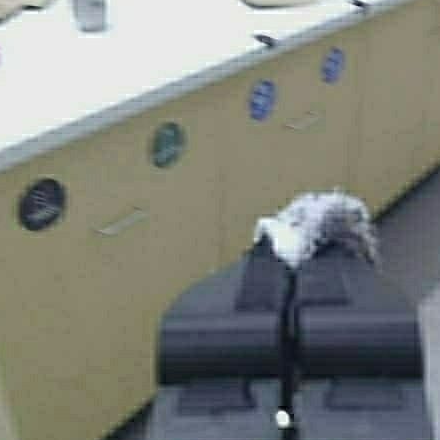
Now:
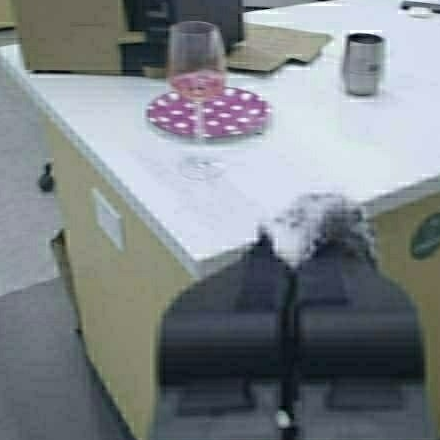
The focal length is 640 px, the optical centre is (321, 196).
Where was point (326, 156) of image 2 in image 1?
[51, 84]
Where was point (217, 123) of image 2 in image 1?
out of view
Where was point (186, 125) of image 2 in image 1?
out of view
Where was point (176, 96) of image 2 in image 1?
out of view
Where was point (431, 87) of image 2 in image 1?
[160, 20]
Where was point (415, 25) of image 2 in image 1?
out of view
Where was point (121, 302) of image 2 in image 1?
out of view
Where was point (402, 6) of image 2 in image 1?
out of view
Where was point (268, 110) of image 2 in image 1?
out of view
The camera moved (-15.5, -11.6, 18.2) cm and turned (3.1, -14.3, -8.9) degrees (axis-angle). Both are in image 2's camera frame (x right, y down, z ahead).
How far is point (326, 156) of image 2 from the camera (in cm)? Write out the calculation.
Same point in image 1: (51, 84)
Lens distortion: small
Corrected for the turn = (51, 84) rotated by (-3.1, 14.3, 8.9) degrees = (241, 100)
Disparity in x = 241 - 326 = -85 px
Pixels from centre = 241 - 321 = -80 px
Depth = (focal length · move right - pixels from centre · move ahead) / disparity = (640 · (-15.5) - (-80) · 18.2) / (-85) = (-9920 - (-1456)) / (-85) = -8464 / (-85) = 99.6 cm
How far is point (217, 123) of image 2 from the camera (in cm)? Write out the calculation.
Same point in image 1: out of view, so can't triangulate
Depth by eye ≈ 106.7 cm
